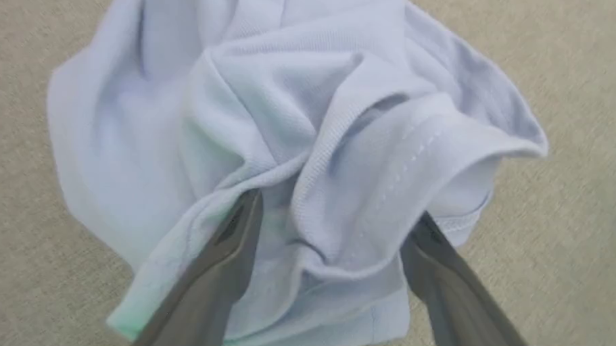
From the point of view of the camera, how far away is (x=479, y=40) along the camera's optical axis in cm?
22.1

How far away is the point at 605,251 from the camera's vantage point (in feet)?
0.579

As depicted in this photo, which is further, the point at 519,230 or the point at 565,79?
the point at 565,79

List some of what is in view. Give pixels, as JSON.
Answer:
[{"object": "garment", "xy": [289, 80]}]

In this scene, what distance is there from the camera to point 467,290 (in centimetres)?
7.1

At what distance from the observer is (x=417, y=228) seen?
0.297 feet

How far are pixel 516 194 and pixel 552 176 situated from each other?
0.028 meters

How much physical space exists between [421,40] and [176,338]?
0.171 metres

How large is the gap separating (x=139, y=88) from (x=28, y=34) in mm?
98

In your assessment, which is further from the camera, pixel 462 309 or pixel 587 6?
pixel 587 6

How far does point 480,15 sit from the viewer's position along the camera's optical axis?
23.1cm

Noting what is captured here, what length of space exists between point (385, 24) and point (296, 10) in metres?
0.039

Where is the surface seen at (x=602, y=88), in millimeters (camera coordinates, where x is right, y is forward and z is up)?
(201, 218, 58)

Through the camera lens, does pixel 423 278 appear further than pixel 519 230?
No

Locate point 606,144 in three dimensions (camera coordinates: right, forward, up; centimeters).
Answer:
(18.8, 20.2, 1.8)

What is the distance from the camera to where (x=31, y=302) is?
0.140m

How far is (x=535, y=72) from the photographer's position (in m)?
0.217

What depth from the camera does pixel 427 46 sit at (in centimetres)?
17.3
